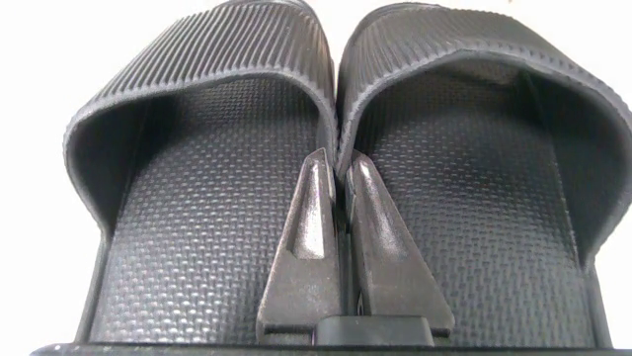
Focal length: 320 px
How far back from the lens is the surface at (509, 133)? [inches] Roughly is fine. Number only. 8
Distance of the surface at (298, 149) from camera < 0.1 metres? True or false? False
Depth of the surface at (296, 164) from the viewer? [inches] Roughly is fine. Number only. 8
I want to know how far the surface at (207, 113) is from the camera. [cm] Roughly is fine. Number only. 23
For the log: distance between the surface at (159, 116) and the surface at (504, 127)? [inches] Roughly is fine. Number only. 9
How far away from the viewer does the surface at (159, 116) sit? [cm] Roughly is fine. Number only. 22
